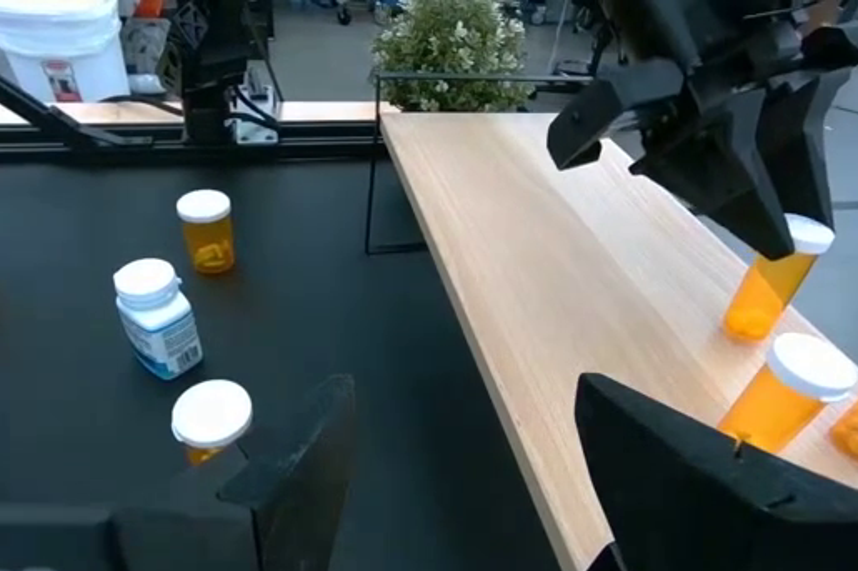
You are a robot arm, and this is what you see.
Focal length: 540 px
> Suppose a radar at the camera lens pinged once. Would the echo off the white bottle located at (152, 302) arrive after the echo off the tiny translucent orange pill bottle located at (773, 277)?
Yes.
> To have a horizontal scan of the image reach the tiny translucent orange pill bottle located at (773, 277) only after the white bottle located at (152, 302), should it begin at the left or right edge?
Left.
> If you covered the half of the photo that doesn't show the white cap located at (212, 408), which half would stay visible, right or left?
Left.
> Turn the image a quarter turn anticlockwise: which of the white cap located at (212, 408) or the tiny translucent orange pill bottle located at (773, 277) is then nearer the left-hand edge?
The tiny translucent orange pill bottle.
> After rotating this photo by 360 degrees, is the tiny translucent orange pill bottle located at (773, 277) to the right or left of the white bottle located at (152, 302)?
Right.
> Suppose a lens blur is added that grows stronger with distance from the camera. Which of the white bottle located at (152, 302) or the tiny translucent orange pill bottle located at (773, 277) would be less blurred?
The tiny translucent orange pill bottle.
